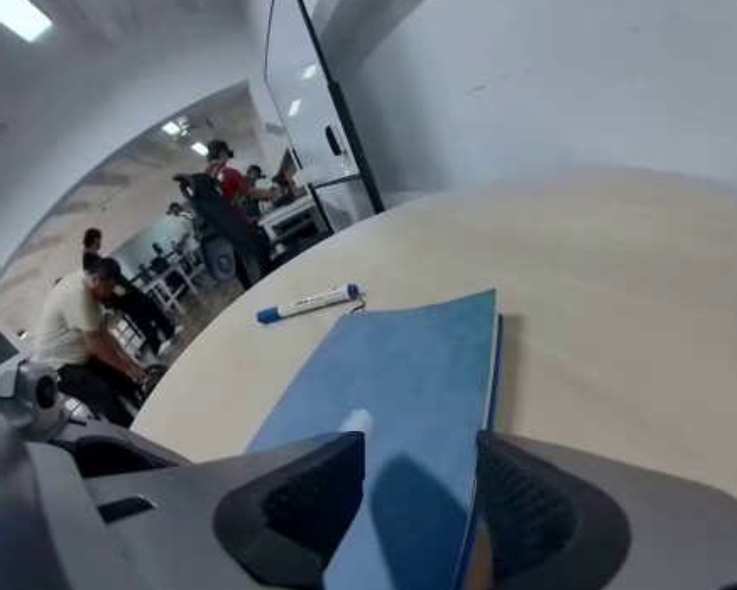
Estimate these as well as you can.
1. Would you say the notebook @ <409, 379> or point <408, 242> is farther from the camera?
point <408, 242>
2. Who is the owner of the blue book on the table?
The photo cannot show that.
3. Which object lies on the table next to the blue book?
A white marker with a blue cap lies next to the blue book.
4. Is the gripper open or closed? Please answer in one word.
Open
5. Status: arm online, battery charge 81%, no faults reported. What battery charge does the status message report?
81%
